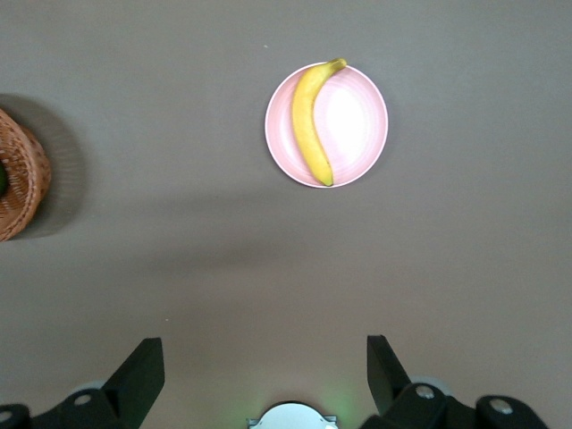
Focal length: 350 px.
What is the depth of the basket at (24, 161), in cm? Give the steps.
Physical span ~ 7.7 cm
Edges: (7, 175), (50, 175)
Apparent span = 50 - 7 = 43 px
Depth = focal length * physical span / apparent span = 350 * 7.7 / 43 = 62.7 cm
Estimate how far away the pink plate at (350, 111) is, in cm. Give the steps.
Physical span ~ 19.5 cm
Edges: (265, 126), (387, 126)
Apparent span = 387 - 265 = 122 px
Depth = focal length * physical span / apparent span = 350 * 19.5 / 122 = 55.9 cm
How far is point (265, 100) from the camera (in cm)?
56.8
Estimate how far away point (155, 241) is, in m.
0.63
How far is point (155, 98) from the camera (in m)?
0.57
